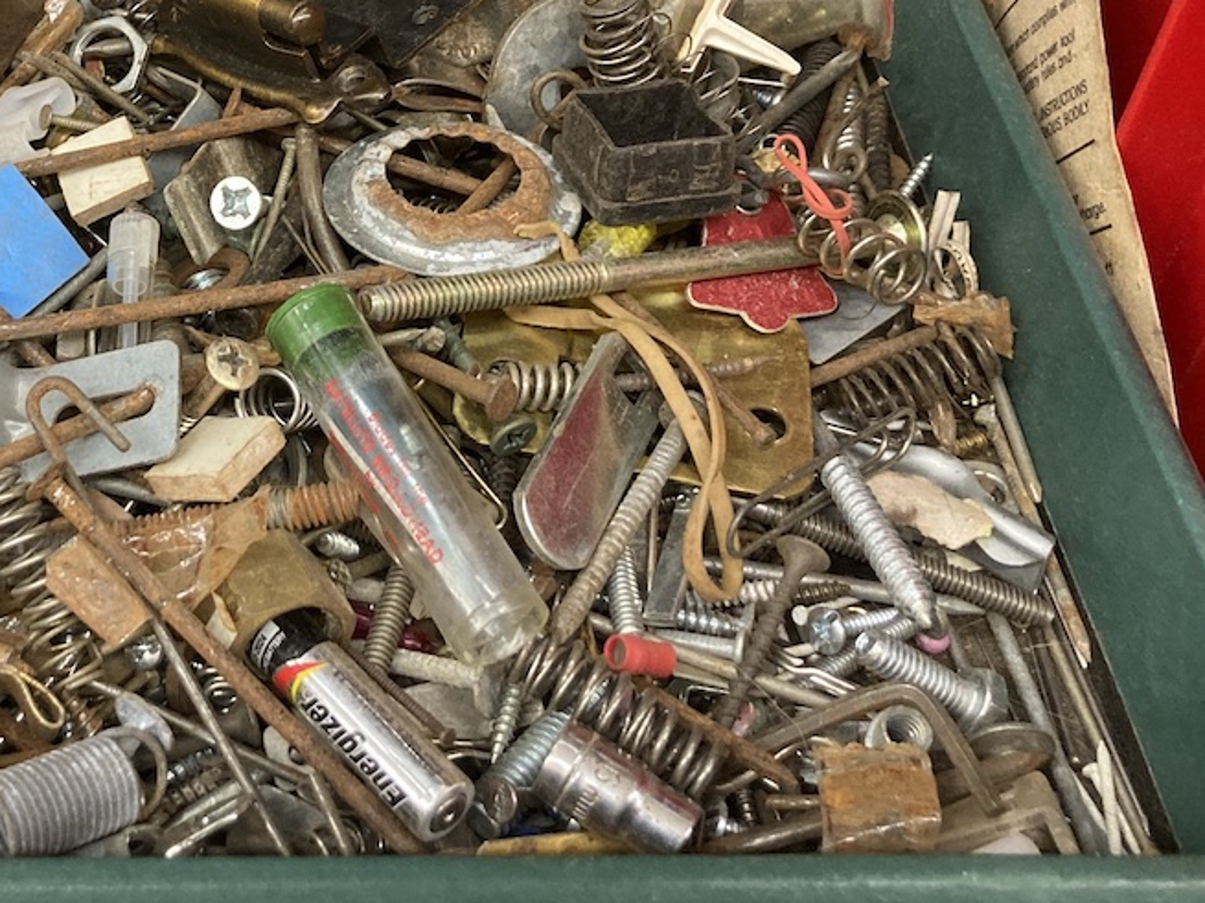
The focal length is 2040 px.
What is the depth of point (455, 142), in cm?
38.4
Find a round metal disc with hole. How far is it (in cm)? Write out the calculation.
Pixel: (447, 228)
Edges: (324, 195), (582, 214)
Apparent span = √((582 − 324)² + (214 − 195)²) = 259 px
Real span ≈ 4.5 cm
Distance from the camera = focal length × real span ÷ apparent span = 2040 × 4.5 ÷ 259 = 35.4 cm
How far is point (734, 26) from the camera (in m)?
0.380
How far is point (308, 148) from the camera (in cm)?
36.9
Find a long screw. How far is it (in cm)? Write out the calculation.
Pixel: (571, 280)
Edges: (365, 306), (801, 254)
Apparent span = √((801 − 365)² + (306 − 254)²) = 439 px
Real span ≈ 7.3 cm
Distance from the camera = focal length × real span ÷ apparent span = 2040 × 7.3 ÷ 439 = 33.9 cm
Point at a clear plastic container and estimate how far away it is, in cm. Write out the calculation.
Pixel: (411, 480)
Edges: (300, 295), (512, 653)
Apparent span = √((512 − 300)² + (653 − 295)²) = 416 px
Real span ≈ 6.5 cm
Distance from the camera = focal length × real span ÷ apparent span = 2040 × 6.5 ÷ 416 = 31.9 cm
